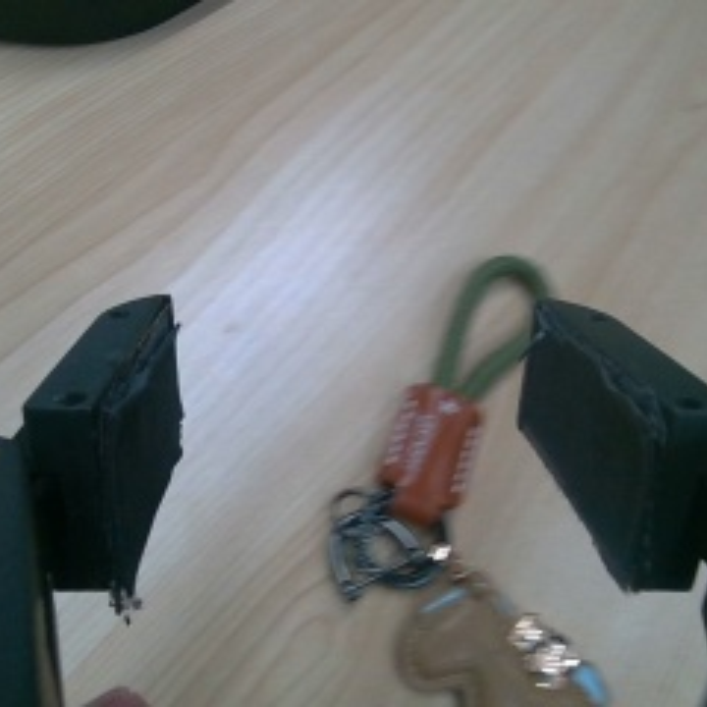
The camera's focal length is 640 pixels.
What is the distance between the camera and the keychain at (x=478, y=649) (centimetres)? About 17.4 cm.
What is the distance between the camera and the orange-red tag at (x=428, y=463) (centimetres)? About 18.9 cm.
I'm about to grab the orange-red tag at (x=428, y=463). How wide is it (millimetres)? About 25 mm.
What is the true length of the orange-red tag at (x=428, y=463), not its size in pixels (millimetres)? About 41 mm.
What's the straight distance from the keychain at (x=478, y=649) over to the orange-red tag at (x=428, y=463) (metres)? About 0.052 m.
